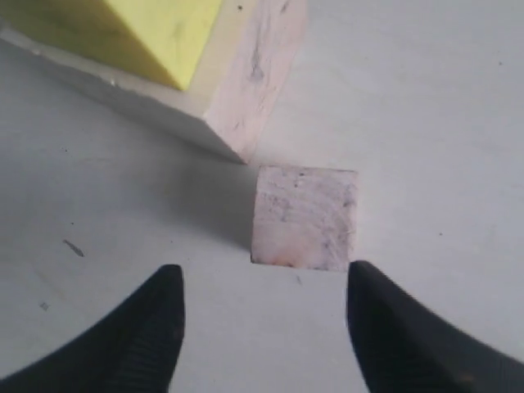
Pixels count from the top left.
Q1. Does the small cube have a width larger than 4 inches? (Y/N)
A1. N.

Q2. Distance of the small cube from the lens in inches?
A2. 6.1

